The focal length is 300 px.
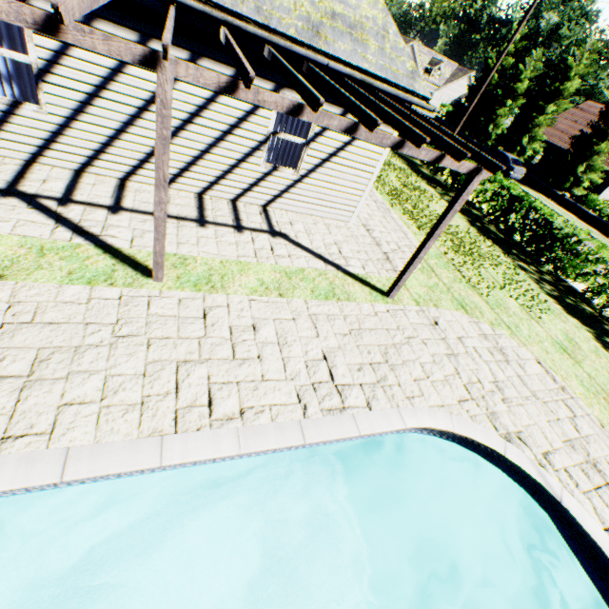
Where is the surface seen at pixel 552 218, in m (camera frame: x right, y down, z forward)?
(9.46, -3.29, 11.62)

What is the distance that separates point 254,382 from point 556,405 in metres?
6.28

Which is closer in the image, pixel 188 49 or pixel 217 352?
pixel 217 352

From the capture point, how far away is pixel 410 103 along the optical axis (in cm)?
667

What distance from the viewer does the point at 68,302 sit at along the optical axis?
418 centimetres

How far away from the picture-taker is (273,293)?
5.75 metres

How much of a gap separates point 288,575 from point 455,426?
3.77 metres

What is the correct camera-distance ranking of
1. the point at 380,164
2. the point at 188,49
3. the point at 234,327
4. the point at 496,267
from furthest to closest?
the point at 496,267 > the point at 380,164 > the point at 188,49 > the point at 234,327

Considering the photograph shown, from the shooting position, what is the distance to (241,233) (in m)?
6.78

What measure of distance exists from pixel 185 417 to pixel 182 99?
587 cm

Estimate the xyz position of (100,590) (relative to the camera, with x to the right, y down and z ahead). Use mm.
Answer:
(-2844, 3984, 4242)

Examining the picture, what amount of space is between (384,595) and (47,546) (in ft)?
18.2

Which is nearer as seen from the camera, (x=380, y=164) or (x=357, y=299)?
(x=357, y=299)

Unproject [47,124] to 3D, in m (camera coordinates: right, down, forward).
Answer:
(-4.78, -3.35, 5.66)

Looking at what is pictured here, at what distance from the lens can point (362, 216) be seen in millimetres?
9805

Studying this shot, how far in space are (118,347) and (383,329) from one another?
455 cm

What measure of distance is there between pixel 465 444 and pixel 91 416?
5.45 m

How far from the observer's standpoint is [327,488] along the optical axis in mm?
6422

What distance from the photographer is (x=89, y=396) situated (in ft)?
11.3

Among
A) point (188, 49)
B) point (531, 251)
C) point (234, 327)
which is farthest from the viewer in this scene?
point (531, 251)

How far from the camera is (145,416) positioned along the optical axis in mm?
3498

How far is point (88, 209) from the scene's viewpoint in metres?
5.63

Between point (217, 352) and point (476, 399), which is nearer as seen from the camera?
point (217, 352)
